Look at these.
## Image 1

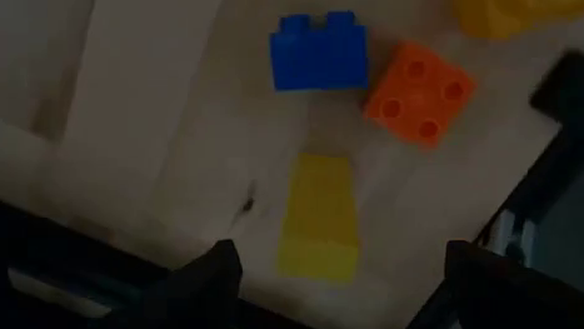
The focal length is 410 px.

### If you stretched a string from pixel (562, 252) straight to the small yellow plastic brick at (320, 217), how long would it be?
Roughly 13.4 centimeters

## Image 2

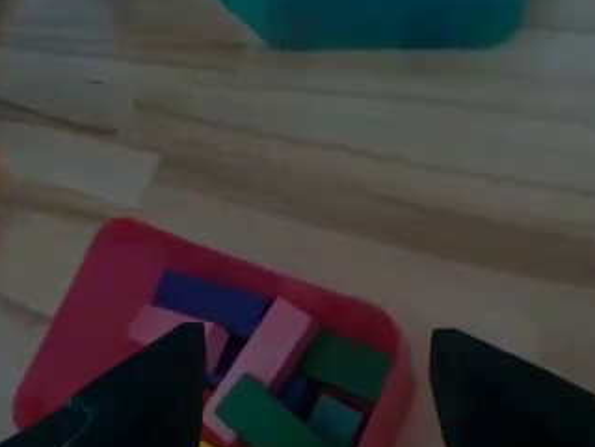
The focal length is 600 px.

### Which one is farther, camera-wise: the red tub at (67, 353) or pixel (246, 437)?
The red tub at (67, 353)

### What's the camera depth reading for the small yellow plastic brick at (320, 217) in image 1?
Roughly 13.2 centimeters

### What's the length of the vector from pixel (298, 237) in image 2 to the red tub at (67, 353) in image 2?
Roughly 14.7 centimeters

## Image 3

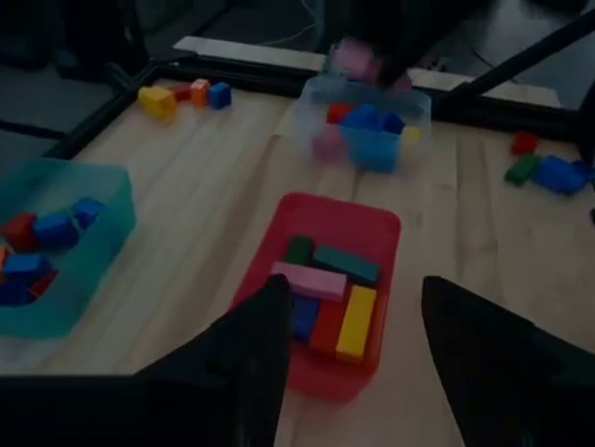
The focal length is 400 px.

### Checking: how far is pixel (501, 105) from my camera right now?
Roughly 65.6 centimeters

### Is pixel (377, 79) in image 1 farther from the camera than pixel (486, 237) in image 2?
No

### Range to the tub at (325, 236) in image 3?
Roughly 44.8 centimeters

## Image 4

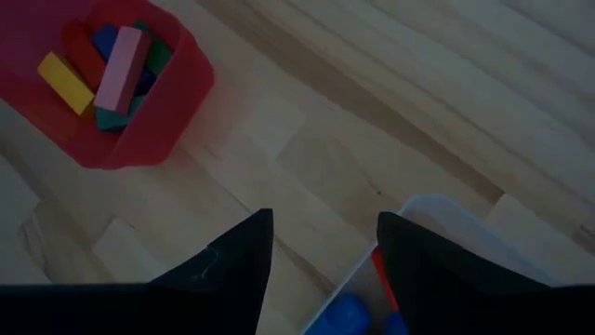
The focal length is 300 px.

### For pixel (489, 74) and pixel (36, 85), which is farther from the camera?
Pixel (36, 85)

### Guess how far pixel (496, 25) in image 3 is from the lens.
Roughly 317.6 centimeters

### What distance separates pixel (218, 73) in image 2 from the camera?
Roughly 43.9 centimeters

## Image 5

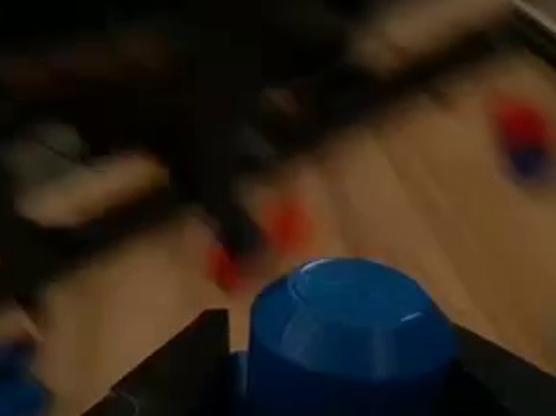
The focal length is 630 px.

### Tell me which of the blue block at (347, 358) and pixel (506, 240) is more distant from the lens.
Pixel (506, 240)

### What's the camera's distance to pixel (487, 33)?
Roughly 67.3 centimeters

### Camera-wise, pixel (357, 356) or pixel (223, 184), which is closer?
Pixel (357, 356)

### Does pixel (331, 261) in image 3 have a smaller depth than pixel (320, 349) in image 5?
No

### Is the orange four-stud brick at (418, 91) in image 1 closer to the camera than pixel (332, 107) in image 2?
Yes

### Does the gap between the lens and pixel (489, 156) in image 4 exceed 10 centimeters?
Yes

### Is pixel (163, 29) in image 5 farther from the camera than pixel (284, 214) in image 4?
No

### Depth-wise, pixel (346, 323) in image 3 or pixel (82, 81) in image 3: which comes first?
Pixel (346, 323) in image 3

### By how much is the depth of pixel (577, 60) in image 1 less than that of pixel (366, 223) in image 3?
27.1 centimeters

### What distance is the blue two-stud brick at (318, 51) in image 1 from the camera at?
Roughly 13.4 centimeters

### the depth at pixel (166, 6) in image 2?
Roughly 49.1 centimeters

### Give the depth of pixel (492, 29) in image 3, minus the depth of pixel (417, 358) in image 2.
281.8 centimeters

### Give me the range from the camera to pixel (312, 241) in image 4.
Roughly 24.3 centimeters

